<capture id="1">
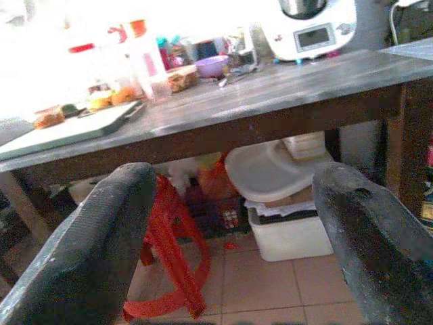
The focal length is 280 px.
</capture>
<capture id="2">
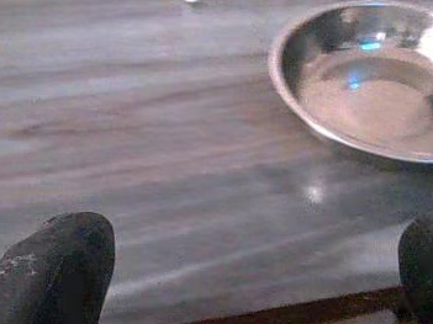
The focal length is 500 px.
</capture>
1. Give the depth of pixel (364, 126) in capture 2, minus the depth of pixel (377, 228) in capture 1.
0.222 m
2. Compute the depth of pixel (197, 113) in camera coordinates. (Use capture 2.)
0.284 m
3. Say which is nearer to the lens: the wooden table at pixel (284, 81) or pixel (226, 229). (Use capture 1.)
The wooden table at pixel (284, 81)
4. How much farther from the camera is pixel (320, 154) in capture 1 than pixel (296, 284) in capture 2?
0.900 m
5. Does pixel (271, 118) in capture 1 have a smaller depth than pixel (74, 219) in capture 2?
No
